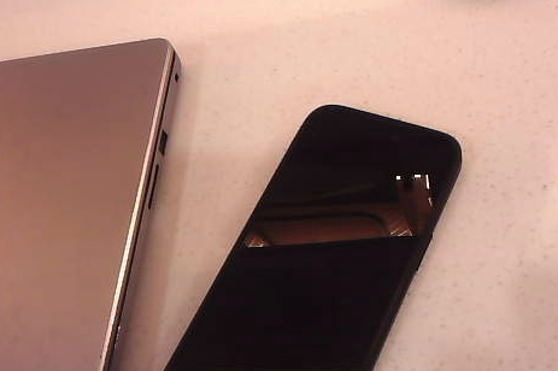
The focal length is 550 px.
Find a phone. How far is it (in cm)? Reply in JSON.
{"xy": [289, 328], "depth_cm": 23.0}
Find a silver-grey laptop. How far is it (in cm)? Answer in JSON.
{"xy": [48, 143], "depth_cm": 29.7}
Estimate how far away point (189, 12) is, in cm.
35.2
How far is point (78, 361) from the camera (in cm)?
23.2
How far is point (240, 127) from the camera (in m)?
0.299
